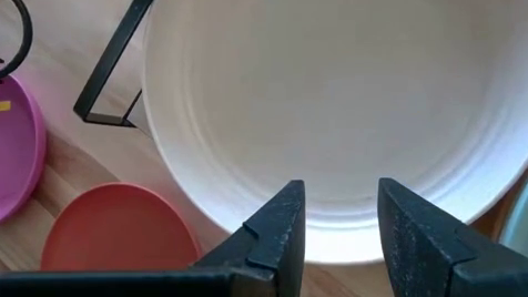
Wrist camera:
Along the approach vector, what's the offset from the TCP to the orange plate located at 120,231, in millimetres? 230 millimetres
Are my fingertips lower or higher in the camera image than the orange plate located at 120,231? Higher
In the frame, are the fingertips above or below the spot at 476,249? Above
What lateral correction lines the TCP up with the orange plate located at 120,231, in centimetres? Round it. Left by 22 centimetres
